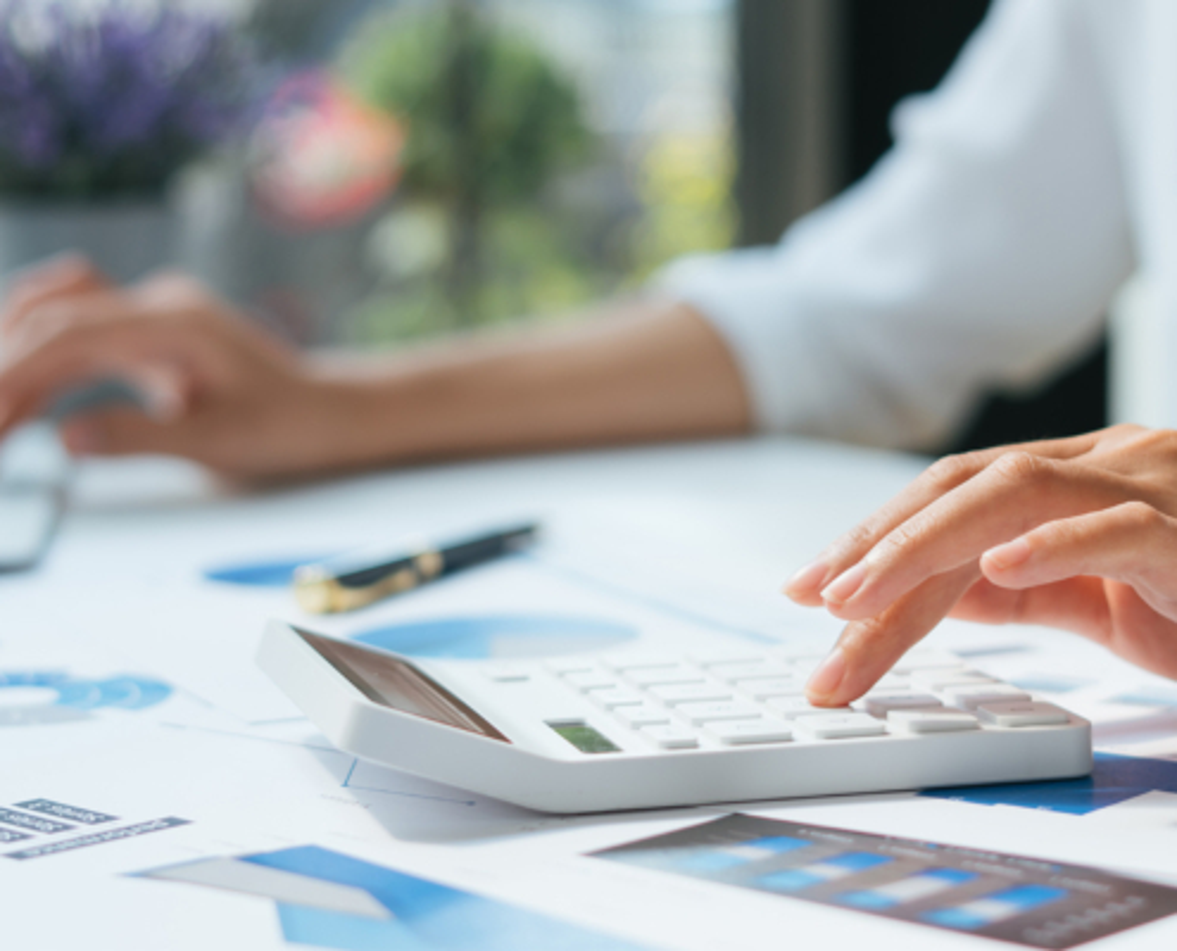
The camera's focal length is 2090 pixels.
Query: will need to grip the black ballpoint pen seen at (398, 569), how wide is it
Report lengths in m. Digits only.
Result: 0.013
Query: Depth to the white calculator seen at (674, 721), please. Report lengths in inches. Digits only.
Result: 17.7
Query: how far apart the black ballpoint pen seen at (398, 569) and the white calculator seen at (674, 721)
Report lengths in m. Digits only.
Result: 0.205
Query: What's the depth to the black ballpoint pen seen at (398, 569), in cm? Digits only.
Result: 63.9
